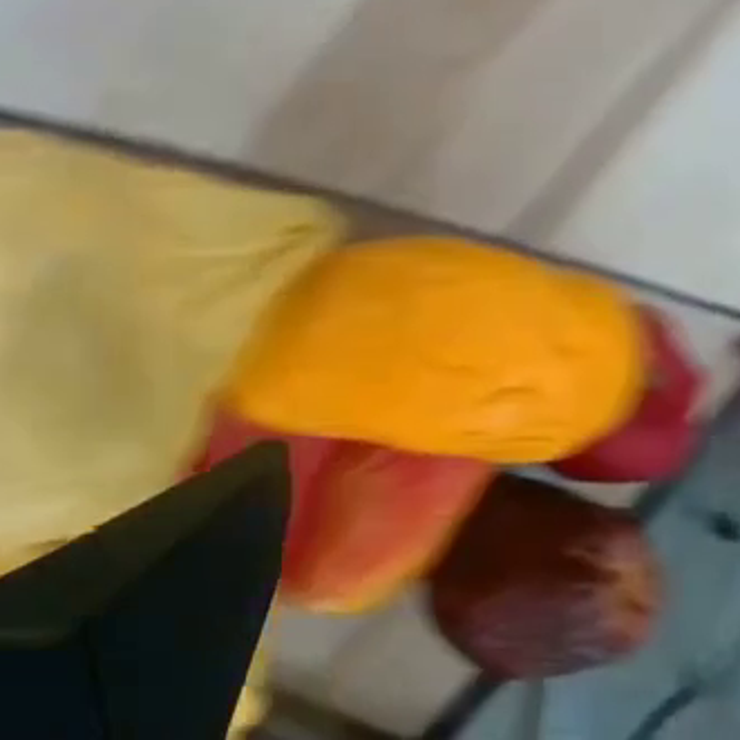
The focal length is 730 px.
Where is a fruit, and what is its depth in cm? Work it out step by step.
Pixel: (546, 571)
Edges: (449, 551), (651, 630)
Size in pixels = √((651 - 449)² + (630 - 551)²) = 217 px
Real size ≈ 7.2 cm
Depth = focal length · real size / size in pixels = 730 · 7.2 / 217 = 24.2 cm
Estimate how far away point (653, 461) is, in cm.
24.2
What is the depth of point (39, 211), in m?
0.12
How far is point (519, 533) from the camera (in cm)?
23.7
